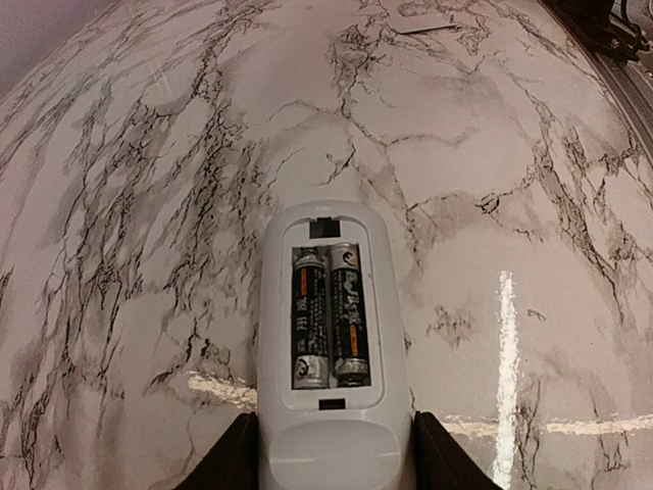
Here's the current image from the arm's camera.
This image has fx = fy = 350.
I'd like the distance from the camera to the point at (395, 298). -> 107 millimetres
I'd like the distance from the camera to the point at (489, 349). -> 110 millimetres
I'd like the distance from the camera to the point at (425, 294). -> 123 millimetres
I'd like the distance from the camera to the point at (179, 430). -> 102 millimetres
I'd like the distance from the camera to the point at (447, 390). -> 105 millimetres
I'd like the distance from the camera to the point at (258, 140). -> 172 millimetres
